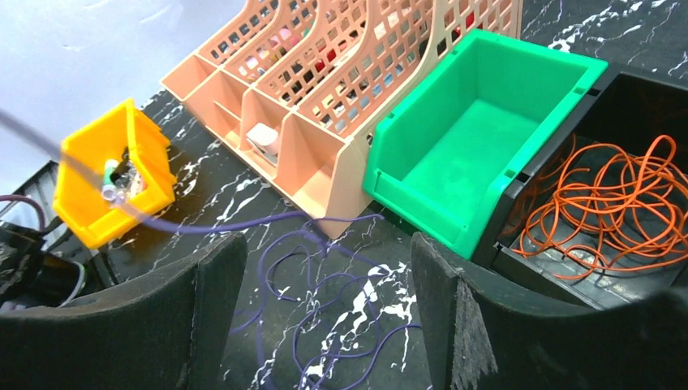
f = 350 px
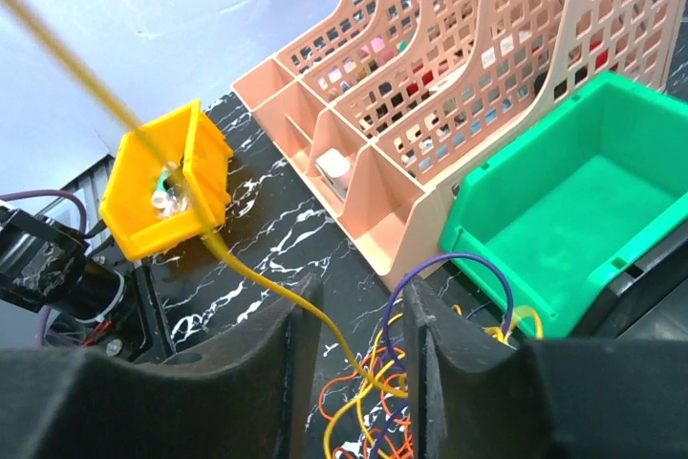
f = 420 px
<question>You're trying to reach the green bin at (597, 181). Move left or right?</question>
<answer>right</answer>
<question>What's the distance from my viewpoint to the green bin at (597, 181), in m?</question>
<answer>0.352 metres</answer>
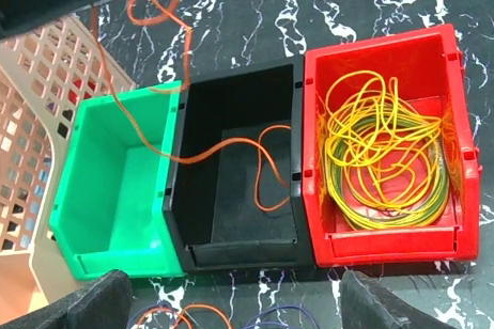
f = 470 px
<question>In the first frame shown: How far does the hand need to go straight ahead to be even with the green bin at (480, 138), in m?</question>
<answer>0.194 metres</answer>
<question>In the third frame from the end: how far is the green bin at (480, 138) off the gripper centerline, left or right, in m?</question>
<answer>0.149 metres right</answer>
